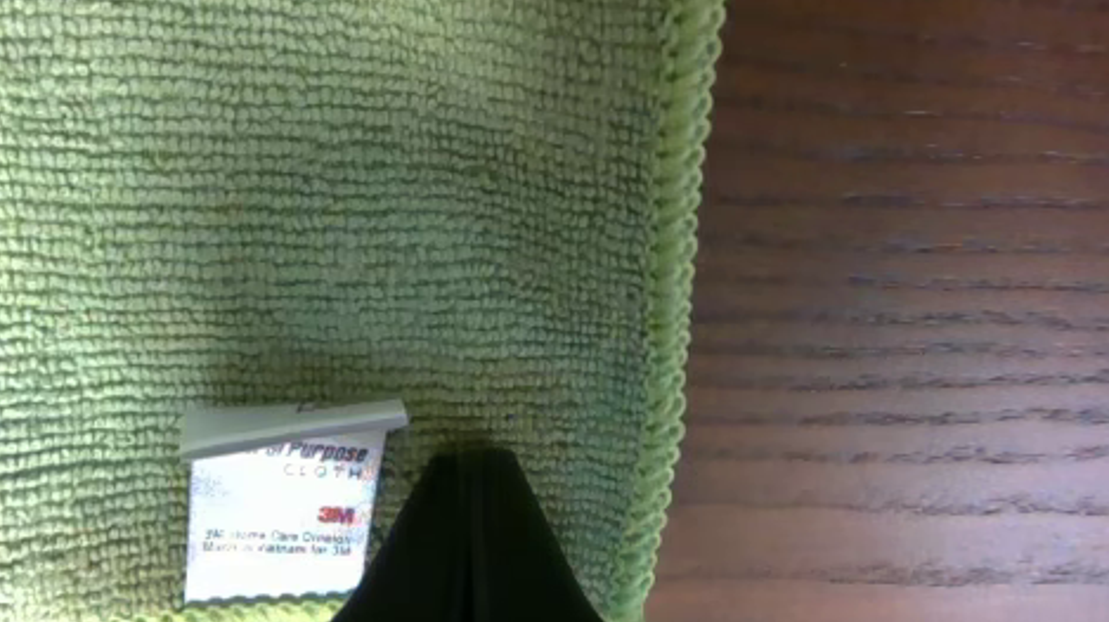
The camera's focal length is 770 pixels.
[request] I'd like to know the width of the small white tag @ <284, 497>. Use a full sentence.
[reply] The real-world width of the small white tag @ <284, 497> is close to 2 cm.
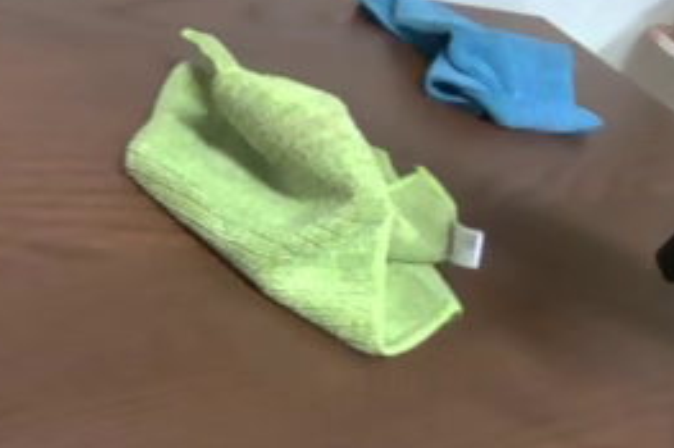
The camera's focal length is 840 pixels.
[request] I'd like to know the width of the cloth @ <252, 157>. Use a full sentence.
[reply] The real-world width of the cloth @ <252, 157> is close to 9 cm.
